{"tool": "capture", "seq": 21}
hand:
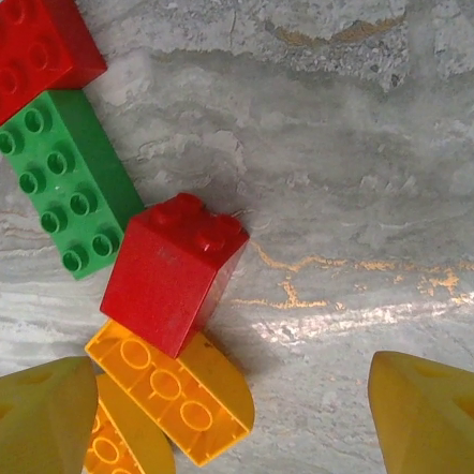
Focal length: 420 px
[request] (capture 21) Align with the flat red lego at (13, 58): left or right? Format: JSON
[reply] {"result": "left"}
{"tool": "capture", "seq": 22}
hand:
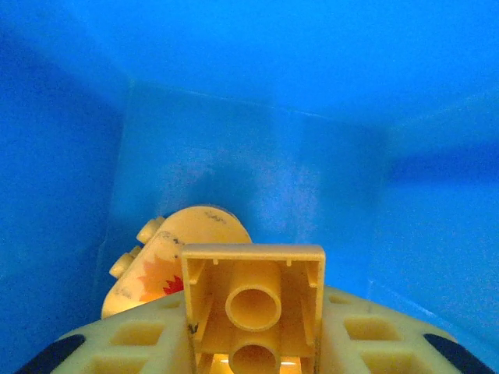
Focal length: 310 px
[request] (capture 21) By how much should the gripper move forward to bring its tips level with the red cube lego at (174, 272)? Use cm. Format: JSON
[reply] {"result_cm": 3.9}
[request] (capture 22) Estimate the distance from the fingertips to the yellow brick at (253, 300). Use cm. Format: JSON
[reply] {"result_cm": 1.8}
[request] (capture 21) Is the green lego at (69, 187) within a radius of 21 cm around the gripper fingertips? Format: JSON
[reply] {"result": true}
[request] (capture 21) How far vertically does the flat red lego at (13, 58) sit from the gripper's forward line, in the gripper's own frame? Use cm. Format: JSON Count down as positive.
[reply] {"down_cm": -6.0}
